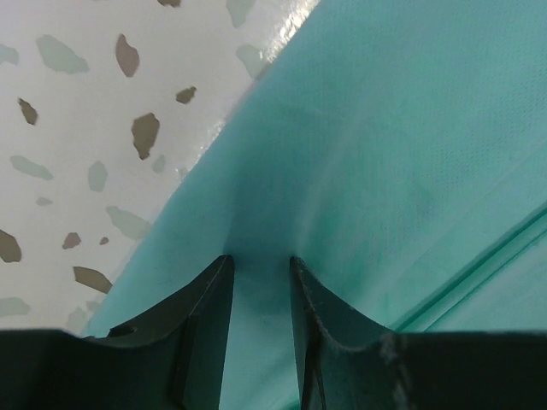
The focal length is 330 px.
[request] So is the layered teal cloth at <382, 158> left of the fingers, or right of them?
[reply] Right
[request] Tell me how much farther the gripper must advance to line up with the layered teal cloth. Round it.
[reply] 2 centimetres
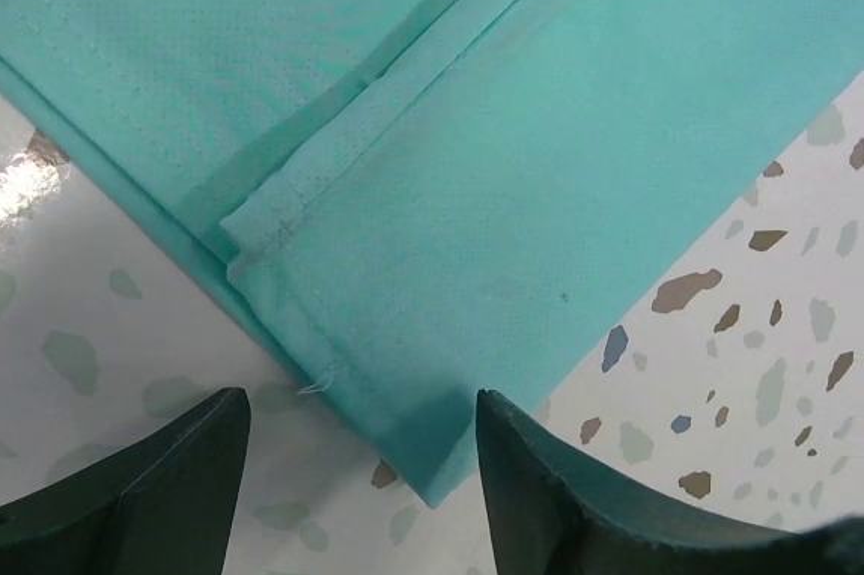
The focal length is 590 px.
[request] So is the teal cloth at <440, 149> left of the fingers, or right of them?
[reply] Right
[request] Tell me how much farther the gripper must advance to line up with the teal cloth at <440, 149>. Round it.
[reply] 5 centimetres
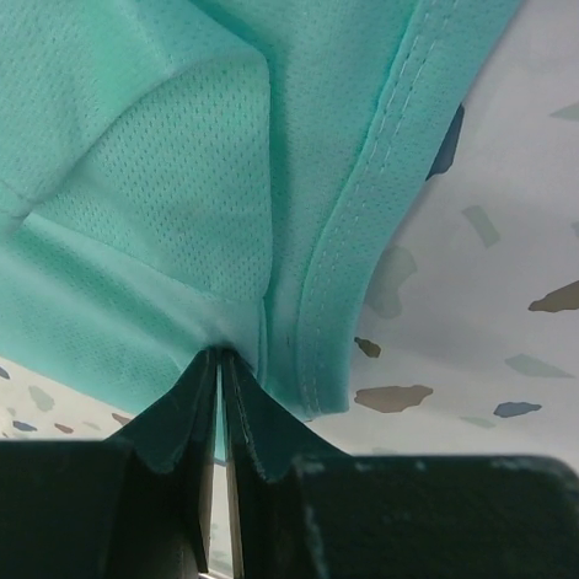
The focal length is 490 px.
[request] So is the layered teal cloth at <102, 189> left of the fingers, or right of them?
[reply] Left
